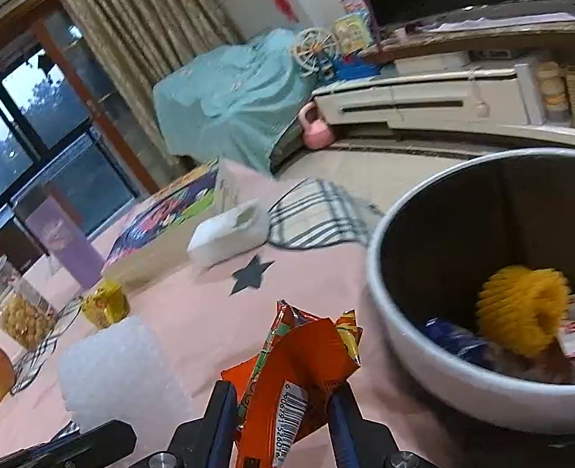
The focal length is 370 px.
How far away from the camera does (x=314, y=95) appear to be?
1.92m

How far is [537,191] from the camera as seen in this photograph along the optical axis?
23.2 centimetres

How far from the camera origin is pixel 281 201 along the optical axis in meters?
0.43

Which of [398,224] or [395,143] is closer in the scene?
[398,224]

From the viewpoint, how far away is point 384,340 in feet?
0.62

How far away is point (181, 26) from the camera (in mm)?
2463

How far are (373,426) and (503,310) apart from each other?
0.625ft

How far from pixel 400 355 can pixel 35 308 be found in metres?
0.58

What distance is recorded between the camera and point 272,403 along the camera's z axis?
0.10m

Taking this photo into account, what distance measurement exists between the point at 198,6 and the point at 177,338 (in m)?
2.95

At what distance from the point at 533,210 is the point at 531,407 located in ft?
0.63

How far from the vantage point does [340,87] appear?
1.72 meters

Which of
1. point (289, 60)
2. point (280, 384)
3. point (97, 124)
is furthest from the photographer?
point (97, 124)

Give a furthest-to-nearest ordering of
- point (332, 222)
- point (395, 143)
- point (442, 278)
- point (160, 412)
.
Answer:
point (395, 143)
point (332, 222)
point (442, 278)
point (160, 412)

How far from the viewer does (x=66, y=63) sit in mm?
2228

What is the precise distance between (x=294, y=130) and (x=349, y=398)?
1996mm

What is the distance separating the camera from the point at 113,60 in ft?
7.39

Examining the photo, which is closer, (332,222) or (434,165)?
(332,222)

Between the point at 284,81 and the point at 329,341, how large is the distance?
1.97 metres

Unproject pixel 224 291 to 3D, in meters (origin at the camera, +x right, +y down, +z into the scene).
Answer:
(-0.058, 0.051, 0.332)

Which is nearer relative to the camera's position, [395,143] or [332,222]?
[332,222]

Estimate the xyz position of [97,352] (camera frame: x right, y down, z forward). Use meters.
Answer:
(-0.097, 0.057, 0.164)

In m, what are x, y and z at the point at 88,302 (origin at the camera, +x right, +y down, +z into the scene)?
(-0.223, 0.070, 0.371)
